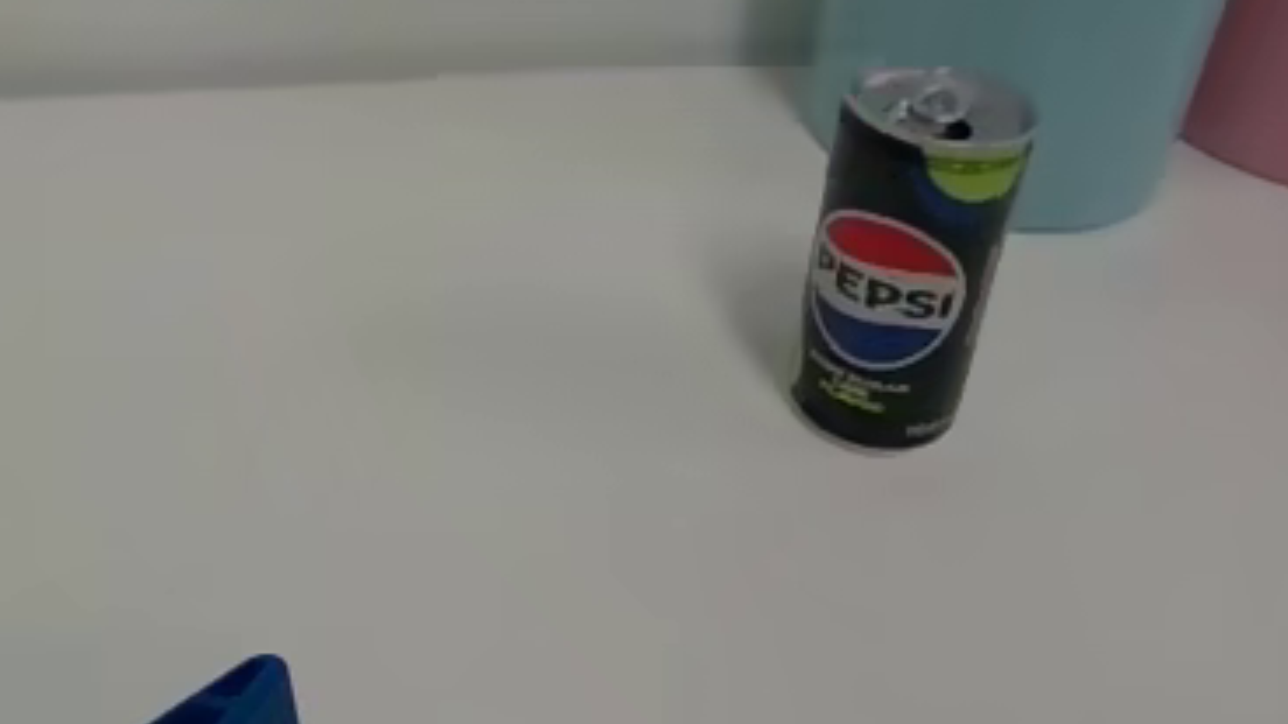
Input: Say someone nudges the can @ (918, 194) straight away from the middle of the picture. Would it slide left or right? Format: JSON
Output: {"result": "right"}
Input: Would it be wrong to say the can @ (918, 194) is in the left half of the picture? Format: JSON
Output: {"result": "yes"}
